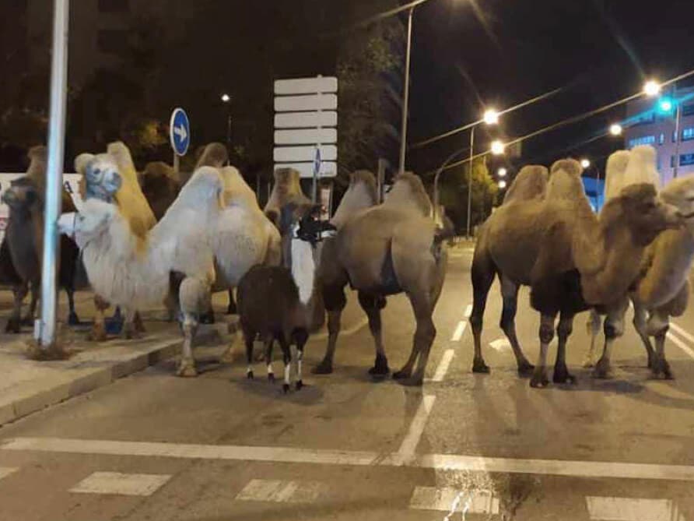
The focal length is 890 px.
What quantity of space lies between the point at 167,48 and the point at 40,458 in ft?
67.8

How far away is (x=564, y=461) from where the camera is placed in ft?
22.2

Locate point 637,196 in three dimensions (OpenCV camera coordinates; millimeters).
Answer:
(2939, -645, 8963)

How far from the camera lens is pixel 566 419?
8.15 meters

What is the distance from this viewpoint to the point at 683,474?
21.1 ft

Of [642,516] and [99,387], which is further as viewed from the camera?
[99,387]

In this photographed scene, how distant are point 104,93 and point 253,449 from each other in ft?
107

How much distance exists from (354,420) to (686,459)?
2798 millimetres

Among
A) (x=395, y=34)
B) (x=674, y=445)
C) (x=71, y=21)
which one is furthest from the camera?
(x=71, y=21)

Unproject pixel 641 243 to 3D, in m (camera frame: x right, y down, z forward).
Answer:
(3.00, -0.17, 9.05)

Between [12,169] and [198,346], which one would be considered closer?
[198,346]

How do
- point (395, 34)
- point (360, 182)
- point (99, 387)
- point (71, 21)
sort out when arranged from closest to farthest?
1. point (99, 387)
2. point (360, 182)
3. point (395, 34)
4. point (71, 21)

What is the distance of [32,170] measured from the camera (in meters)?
11.9

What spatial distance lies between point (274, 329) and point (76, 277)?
9063mm

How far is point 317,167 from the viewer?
14.6m

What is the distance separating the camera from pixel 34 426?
25.2 feet

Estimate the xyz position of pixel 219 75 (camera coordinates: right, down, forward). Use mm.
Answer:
(-3326, -4843, 23304)

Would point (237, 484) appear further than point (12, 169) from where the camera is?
No

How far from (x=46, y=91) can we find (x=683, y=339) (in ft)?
78.7

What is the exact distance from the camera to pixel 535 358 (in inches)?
457

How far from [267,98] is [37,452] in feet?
55.6

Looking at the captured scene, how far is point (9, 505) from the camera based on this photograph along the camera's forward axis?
5629 millimetres

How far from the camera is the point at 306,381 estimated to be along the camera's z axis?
971cm
